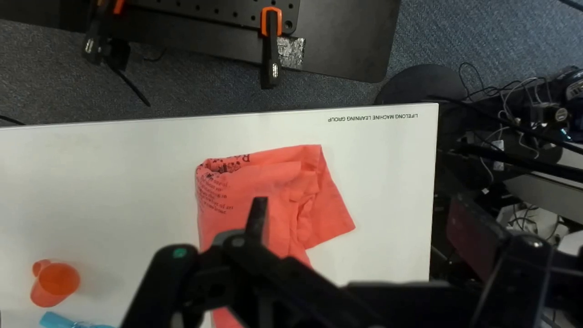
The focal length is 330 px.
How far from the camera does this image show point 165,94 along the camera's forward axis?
1189 mm

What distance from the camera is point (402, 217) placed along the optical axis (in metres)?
0.621

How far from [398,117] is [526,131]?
2.315 feet

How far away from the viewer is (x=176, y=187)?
1.770 feet

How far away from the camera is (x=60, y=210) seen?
0.517 meters

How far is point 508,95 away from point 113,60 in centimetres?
130.0

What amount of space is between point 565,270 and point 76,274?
63.0cm

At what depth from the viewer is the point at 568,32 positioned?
137.8cm

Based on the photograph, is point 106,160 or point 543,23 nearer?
point 106,160

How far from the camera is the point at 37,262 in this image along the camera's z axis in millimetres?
529

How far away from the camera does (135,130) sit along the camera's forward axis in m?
0.507

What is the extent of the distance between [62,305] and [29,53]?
934 mm

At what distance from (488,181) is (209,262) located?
1.361m

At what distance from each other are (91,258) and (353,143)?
0.471 m

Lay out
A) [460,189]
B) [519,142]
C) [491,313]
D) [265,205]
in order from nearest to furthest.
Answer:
[491,313] < [265,205] < [519,142] < [460,189]

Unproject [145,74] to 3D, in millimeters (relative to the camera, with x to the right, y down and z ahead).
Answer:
(-513, -316, 1163)

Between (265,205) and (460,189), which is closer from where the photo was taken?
(265,205)

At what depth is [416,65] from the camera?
1.276 metres

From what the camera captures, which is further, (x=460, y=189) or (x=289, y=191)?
(x=460, y=189)

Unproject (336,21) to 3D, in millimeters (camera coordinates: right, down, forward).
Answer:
(68, -222, 517)

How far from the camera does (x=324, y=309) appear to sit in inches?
3.05

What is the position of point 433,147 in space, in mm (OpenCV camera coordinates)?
(252, -31, 598)

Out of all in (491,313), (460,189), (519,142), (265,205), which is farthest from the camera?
(460,189)
